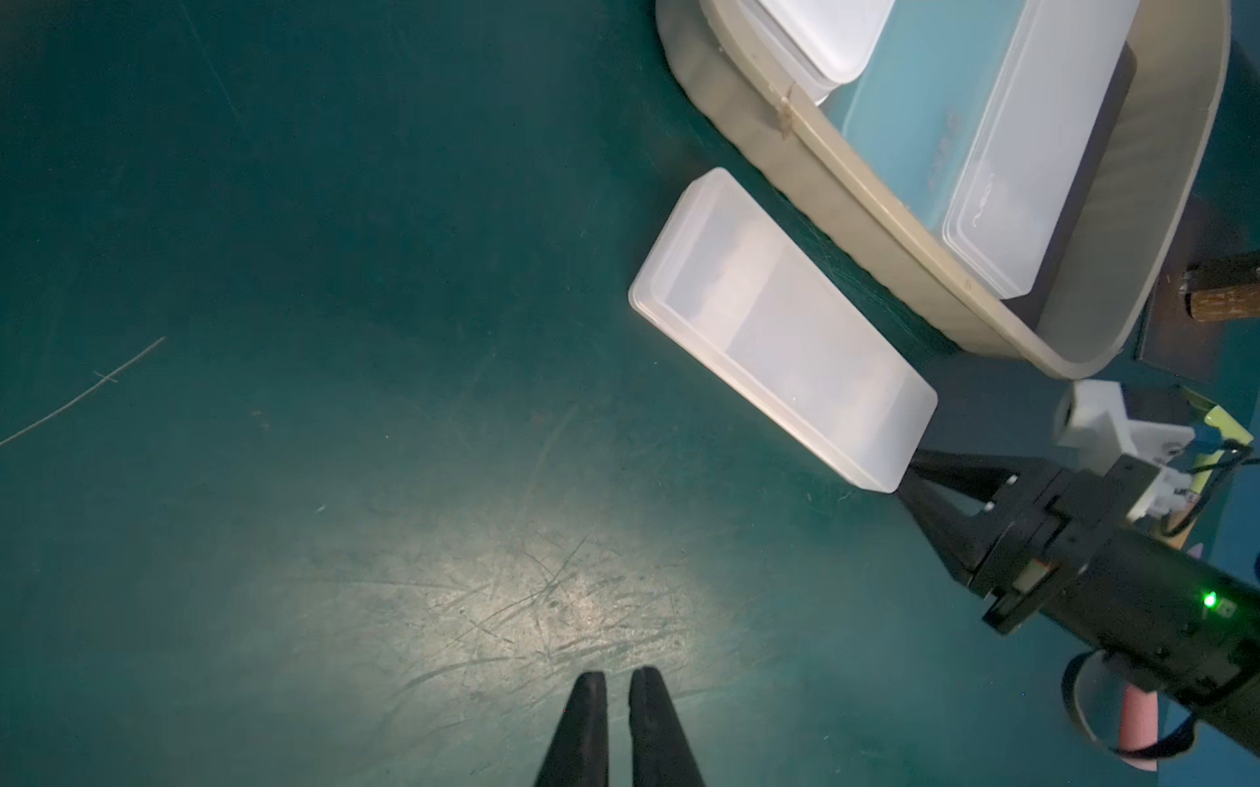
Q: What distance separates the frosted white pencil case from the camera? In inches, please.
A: 9.0 inches.
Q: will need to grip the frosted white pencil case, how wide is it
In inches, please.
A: 2.9 inches.
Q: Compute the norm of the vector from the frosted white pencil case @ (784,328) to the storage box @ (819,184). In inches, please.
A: 2.5 inches.
